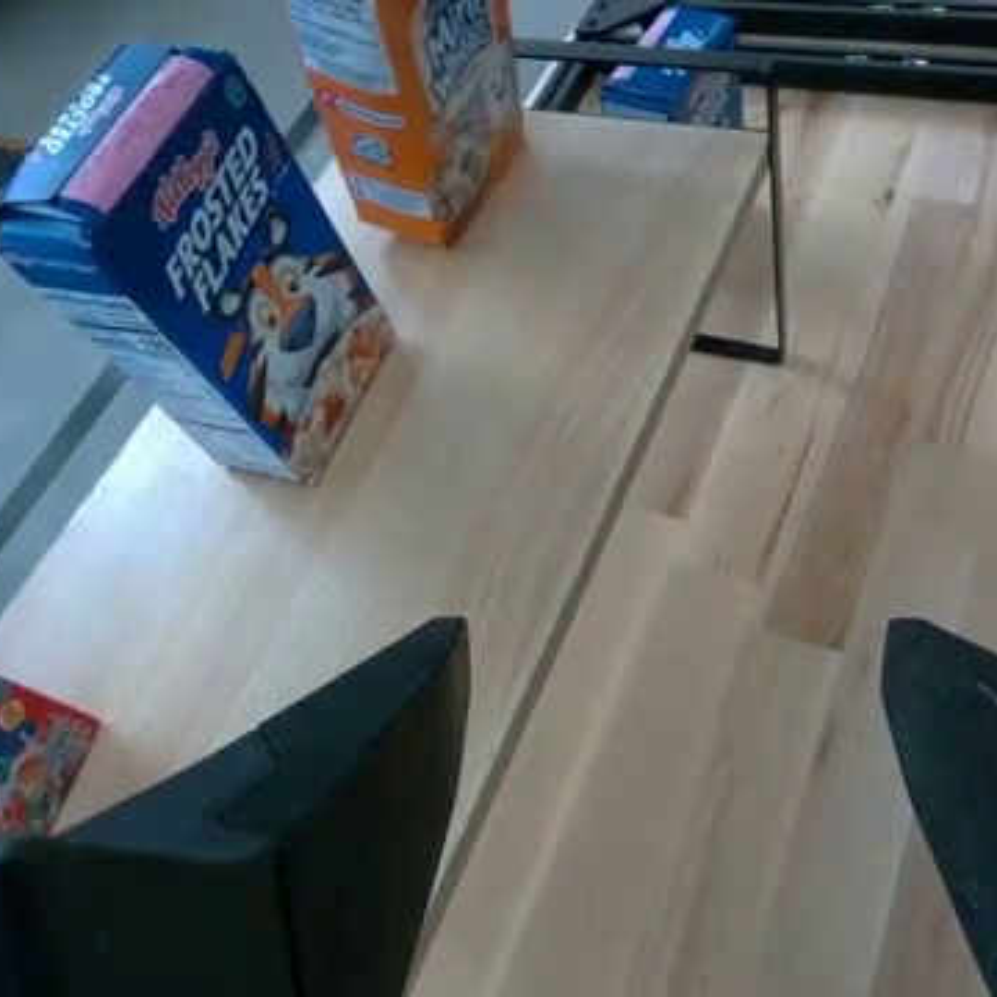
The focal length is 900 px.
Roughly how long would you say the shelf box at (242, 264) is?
13 centimetres.
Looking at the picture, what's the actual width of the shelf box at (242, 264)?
8 centimetres.
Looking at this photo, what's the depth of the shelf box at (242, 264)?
26 centimetres.
